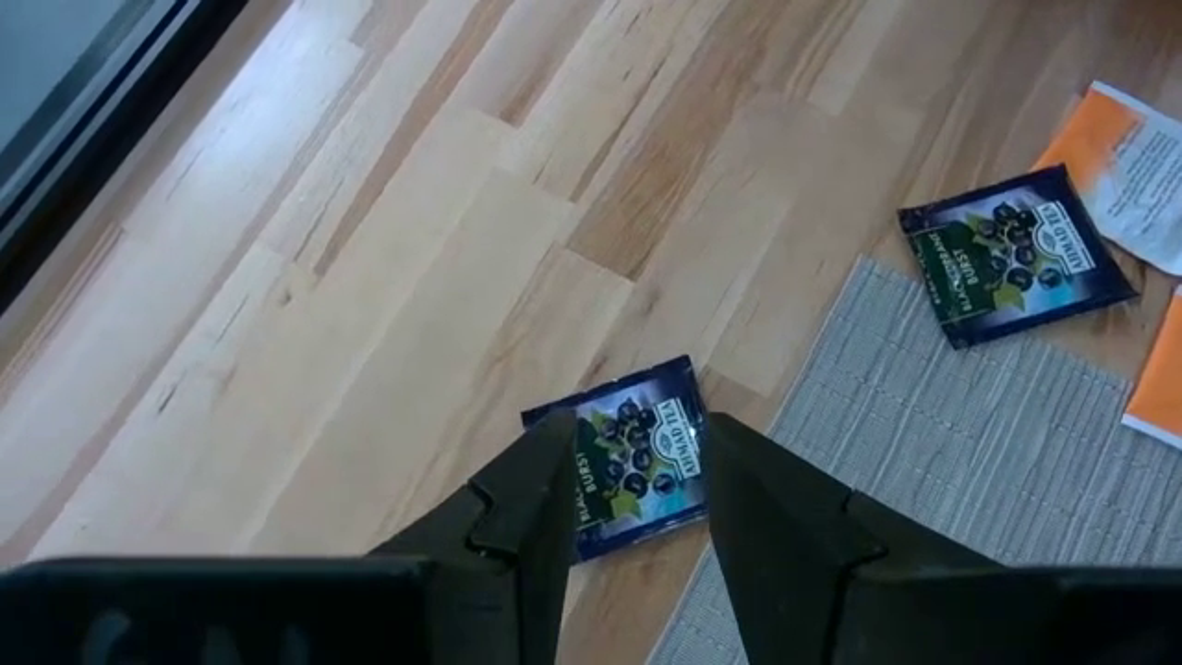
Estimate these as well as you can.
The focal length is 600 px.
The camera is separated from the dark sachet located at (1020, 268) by 24.9cm.
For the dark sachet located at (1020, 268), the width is 7.3cm.
